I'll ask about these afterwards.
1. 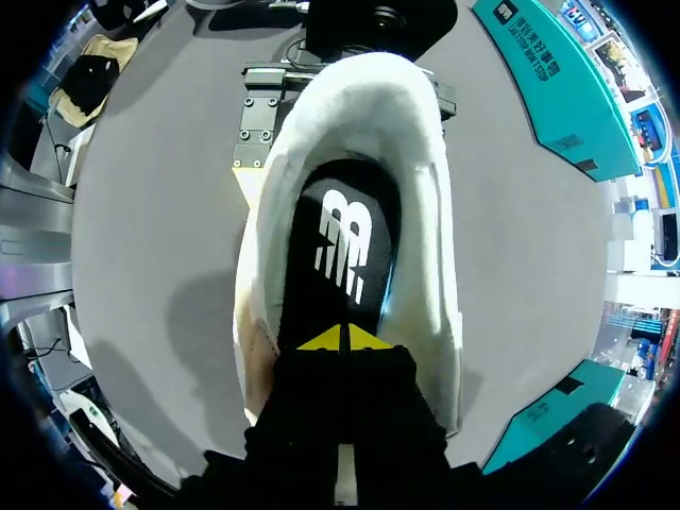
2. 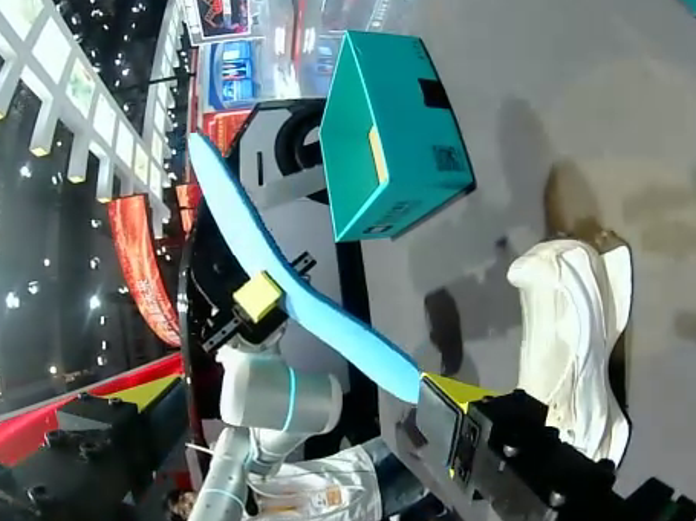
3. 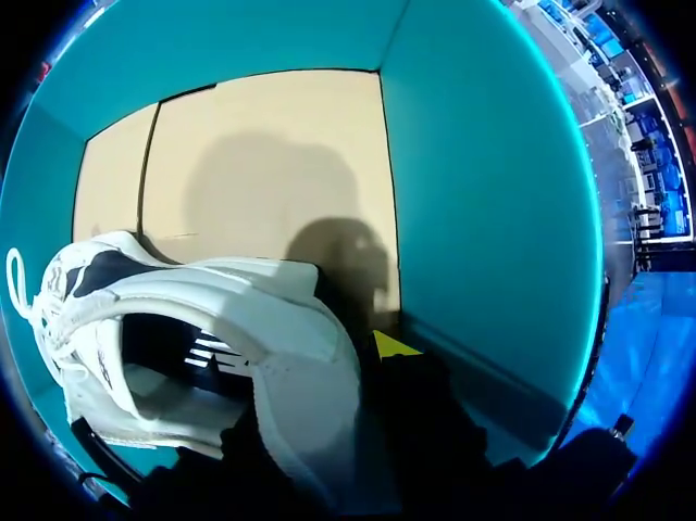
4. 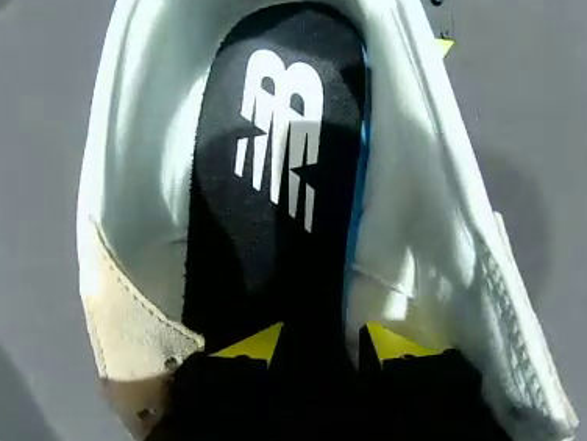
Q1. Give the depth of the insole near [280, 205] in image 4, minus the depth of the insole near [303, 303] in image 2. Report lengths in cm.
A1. -9.6 centimetres

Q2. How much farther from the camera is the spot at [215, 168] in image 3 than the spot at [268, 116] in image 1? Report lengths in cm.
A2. 3.8 centimetres

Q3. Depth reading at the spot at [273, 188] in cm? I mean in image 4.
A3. 10.9 centimetres

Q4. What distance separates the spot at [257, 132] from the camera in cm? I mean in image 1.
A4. 10.5 centimetres

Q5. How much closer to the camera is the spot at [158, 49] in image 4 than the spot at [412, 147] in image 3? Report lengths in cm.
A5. 4.7 centimetres

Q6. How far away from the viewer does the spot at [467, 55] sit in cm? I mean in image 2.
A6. 38.4 centimetres

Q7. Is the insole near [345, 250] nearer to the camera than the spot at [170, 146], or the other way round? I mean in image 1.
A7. The insole near [345, 250]

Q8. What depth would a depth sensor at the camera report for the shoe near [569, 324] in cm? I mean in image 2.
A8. 21.2 centimetres

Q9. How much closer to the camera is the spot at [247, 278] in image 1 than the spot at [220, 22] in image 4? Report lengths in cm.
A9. 2.6 centimetres

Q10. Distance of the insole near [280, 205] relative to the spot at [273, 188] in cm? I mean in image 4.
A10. 0.6 centimetres

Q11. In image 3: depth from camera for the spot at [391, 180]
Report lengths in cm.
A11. 16.4 centimetres

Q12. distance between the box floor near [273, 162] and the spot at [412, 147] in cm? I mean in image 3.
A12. 9.6 centimetres

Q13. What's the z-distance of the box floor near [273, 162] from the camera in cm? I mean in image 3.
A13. 15.0 centimetres

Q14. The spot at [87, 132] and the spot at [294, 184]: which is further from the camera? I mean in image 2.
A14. The spot at [87, 132]

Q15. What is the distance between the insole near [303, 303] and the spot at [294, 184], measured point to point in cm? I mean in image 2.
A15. 70.9 centimetres

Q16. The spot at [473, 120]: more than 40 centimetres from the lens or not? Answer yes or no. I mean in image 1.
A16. No

